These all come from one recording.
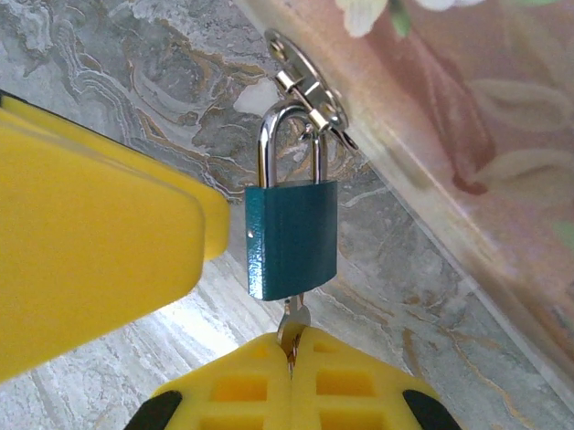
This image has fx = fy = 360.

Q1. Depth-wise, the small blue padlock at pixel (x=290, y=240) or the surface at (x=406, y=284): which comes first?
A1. the small blue padlock at pixel (x=290, y=240)

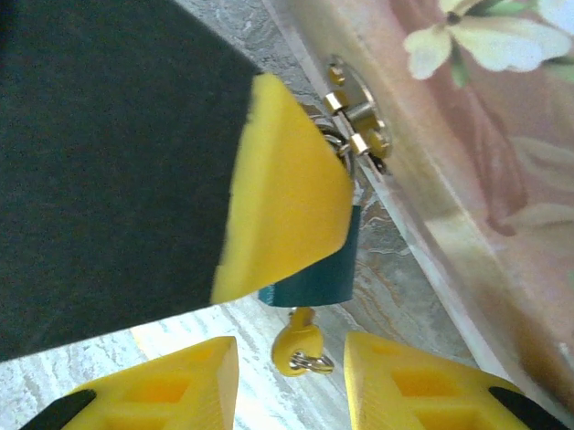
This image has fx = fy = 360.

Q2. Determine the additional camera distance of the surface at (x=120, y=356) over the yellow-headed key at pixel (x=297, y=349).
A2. around 0.043m

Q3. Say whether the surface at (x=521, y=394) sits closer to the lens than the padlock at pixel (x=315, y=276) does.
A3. yes

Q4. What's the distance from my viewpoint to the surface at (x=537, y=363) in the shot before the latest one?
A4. around 0.114m

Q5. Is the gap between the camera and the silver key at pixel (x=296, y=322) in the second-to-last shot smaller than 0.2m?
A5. yes

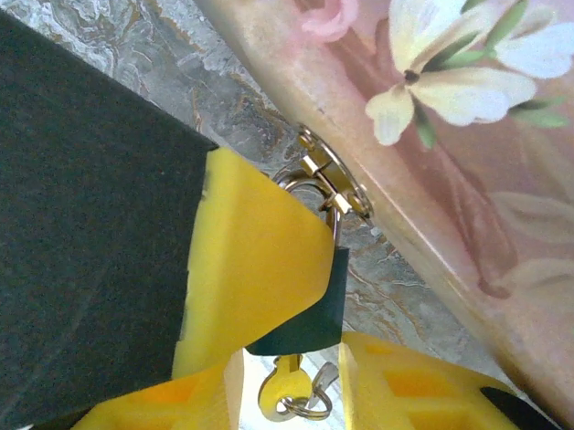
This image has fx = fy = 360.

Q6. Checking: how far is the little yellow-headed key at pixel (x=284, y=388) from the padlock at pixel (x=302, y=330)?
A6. around 0.025m

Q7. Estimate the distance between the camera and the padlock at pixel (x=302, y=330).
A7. around 0.088m

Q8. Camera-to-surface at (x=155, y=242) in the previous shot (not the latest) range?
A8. around 0.047m

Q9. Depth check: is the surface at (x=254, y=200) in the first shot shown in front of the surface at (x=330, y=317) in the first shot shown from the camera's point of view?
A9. yes

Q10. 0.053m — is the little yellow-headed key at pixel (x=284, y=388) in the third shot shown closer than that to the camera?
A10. no

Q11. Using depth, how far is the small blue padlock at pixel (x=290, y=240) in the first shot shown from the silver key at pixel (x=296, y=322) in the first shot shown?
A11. around 0.023m

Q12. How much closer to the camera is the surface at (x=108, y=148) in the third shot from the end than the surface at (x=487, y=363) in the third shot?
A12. 0.035m

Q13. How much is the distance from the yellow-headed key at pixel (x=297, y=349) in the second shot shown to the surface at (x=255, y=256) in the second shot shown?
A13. around 0.067m

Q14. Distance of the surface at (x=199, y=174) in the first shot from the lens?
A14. around 0.154m

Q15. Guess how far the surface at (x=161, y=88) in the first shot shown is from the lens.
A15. around 0.162m

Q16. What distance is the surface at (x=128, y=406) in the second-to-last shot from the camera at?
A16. around 0.060m

